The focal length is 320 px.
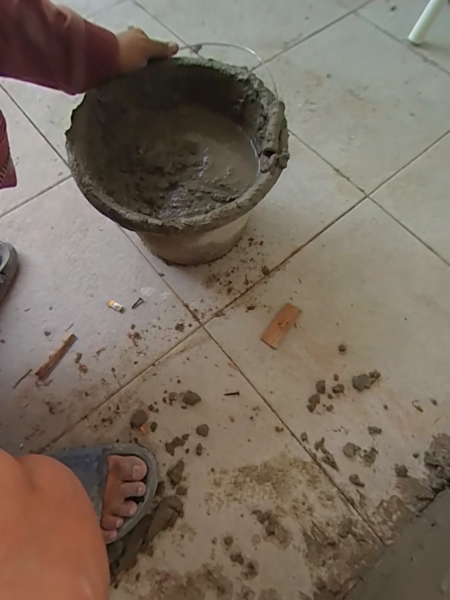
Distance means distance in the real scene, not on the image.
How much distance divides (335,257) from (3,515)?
54.3 centimetres

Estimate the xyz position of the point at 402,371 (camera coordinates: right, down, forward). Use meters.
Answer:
(0.274, 0.110, 0.494)

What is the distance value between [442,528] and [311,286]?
362 millimetres

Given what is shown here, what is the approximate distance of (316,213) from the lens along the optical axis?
599mm

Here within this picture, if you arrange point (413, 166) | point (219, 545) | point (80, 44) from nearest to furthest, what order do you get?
point (80, 44) → point (219, 545) → point (413, 166)

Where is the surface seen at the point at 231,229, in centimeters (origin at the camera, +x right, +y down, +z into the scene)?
(1.0, -10.6, 48.3)

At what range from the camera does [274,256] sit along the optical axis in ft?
1.861

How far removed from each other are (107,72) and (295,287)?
406 millimetres

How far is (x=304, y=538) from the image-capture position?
0.424m

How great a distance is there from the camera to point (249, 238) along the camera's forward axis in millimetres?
577

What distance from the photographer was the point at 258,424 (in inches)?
18.65

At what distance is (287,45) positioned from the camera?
0.768 m

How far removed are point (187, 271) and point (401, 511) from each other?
18.59 inches

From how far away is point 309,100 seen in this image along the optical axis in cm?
70.3

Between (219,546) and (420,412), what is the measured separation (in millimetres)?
342

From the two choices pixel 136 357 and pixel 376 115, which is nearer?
pixel 136 357

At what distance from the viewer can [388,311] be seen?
1.740ft

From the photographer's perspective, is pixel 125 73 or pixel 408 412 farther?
pixel 408 412

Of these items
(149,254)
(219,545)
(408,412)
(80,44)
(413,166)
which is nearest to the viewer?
(80,44)

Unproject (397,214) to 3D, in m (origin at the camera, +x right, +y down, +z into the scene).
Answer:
(0.319, -0.158, 0.590)

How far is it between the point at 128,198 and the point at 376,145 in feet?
1.693

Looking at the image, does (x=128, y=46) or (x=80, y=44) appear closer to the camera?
(x=80, y=44)

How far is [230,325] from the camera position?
52.3 centimetres
